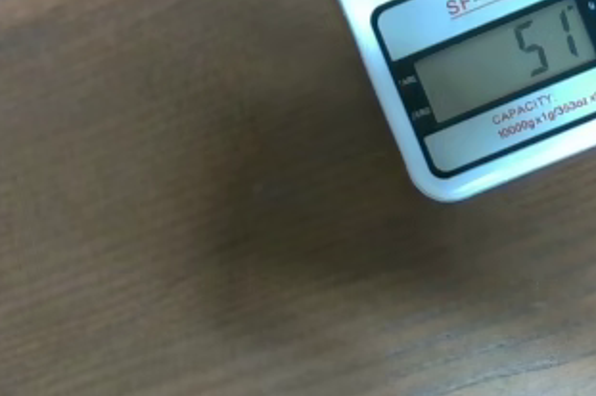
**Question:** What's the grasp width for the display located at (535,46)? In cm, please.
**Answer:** Approx. 2.0cm

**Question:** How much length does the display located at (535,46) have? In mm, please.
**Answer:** Approx. 51mm

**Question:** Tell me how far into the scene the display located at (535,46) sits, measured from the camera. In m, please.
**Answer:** Approx. 0.184m

